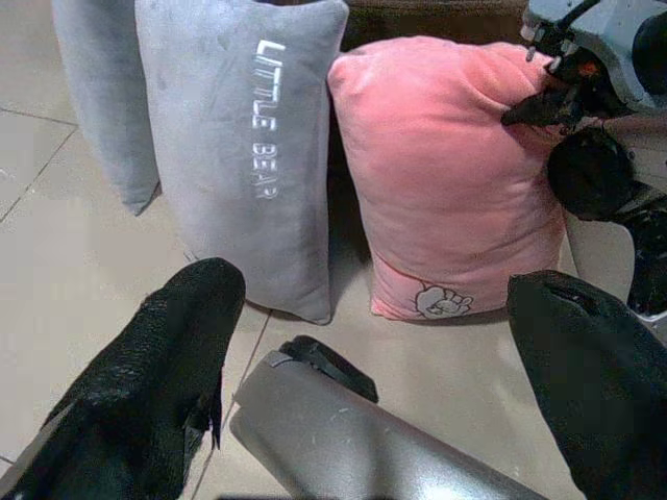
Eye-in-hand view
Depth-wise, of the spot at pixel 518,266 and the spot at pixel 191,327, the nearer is the spot at pixel 191,327.
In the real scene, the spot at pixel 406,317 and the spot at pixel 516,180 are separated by 11.1 inches, point to point.
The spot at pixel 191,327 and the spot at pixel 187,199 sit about 18.4 inches from each other.
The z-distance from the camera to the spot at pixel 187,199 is 19.9 inches.
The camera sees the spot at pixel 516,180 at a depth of 16.9 inches.
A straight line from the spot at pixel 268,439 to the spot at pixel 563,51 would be 13.0 inches long.
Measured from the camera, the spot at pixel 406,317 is 25.1 inches away.
